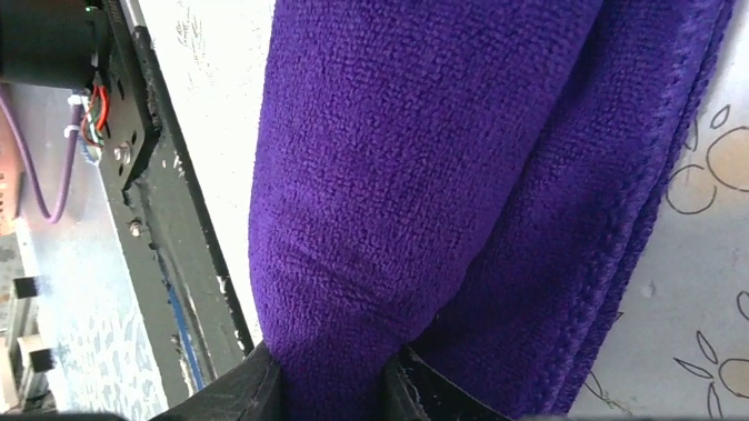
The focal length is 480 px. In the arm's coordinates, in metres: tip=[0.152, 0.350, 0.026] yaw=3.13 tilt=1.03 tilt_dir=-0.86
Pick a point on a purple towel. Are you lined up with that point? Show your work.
Purple towel: pixel (398, 166)
Where the gripper would land if lowered vertically: (390, 313)
Error right in the image ≈ 0.045 m
Error up in the image ≈ 0.048 m
Image right, in the arm's axes = (cos(yaw), sin(yaw)) = (cos(3.13), sin(3.13)) = (-1.000, 0.012)
Image up, in the arm's axes = (-sin(yaw), cos(yaw)) = (-0.012, -1.000)
Move = error right × image right + error up × image up = 0.045 × (-1.000, 0.012) + 0.048 × (-0.012, -1.000) = (-0.046, -0.047) m
Goal = tip + move = (0.152, 0.350) + (-0.046, -0.047) = (0.106, 0.303) m
Distance to move = √((-0.046)² + (-0.047)²) = 0.066 m
Lined up (within 0.02 m)? 0.066 ≥ 0.02, so no
